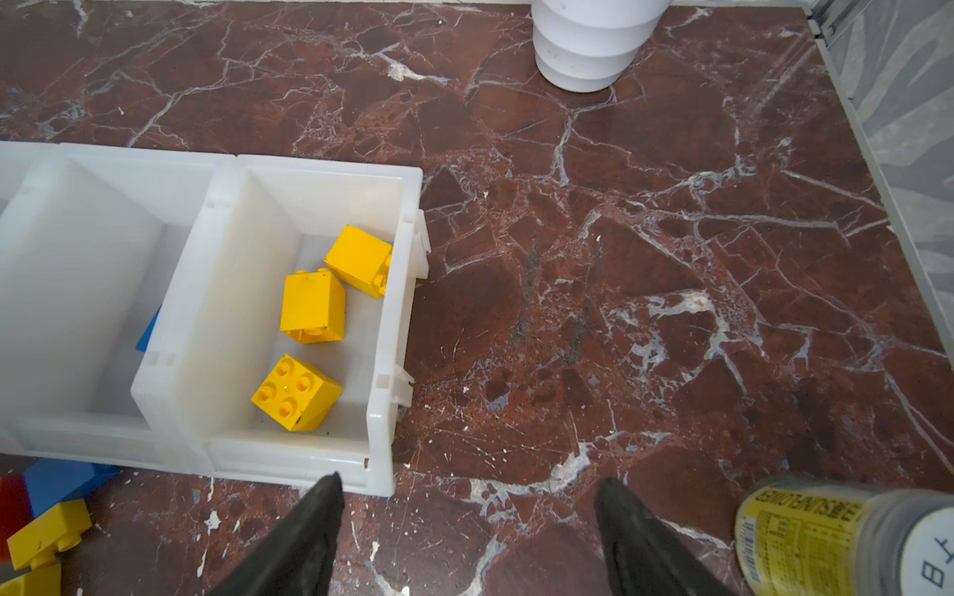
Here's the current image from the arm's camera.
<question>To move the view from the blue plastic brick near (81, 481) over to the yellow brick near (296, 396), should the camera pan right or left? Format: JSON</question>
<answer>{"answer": "right"}</answer>
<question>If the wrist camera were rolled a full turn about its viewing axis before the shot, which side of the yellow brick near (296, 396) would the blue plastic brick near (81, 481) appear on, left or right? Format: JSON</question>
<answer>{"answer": "left"}</answer>
